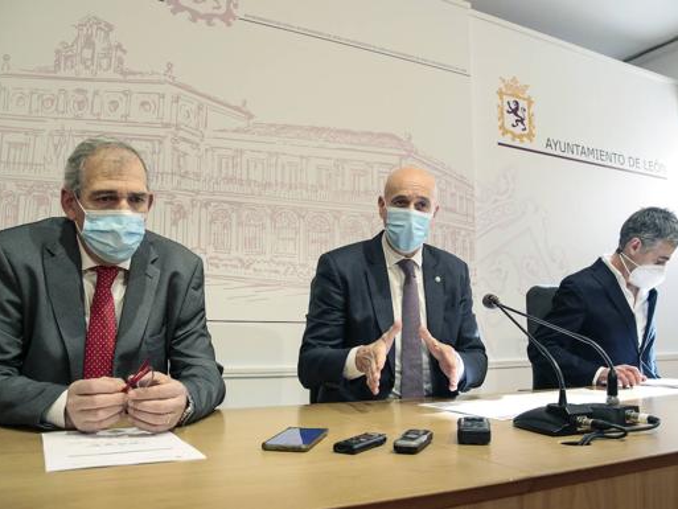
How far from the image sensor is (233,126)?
110 inches

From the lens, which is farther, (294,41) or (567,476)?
(294,41)

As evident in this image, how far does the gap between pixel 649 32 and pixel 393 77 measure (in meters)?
2.57

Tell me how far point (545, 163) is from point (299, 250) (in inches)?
79.8

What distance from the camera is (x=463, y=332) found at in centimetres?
207

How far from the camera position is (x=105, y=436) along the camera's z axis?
3.57 feet

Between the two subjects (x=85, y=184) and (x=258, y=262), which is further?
(x=258, y=262)

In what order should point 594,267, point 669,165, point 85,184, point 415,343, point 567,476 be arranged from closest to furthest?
point 567,476 < point 85,184 < point 415,343 < point 594,267 < point 669,165

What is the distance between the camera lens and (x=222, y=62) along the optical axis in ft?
9.23

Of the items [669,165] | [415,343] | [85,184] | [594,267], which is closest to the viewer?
[85,184]

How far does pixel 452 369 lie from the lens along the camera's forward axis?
1.64 metres

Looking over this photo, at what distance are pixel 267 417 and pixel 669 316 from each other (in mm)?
4052

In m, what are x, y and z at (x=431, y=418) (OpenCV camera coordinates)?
(0.22, 0.39, 1.34)

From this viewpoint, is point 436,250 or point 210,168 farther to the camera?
point 210,168

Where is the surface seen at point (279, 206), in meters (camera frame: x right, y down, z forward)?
(-0.30, -0.24, 2.89)

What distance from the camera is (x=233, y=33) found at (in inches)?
112

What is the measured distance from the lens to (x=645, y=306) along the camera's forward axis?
8.65 feet

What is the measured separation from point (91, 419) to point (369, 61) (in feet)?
8.62

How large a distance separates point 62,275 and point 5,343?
199mm

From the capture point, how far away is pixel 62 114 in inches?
98.5

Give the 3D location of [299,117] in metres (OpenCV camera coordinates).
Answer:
(-0.21, -0.72, 2.98)

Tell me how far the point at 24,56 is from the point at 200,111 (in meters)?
0.74

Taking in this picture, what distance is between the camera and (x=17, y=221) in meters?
2.40
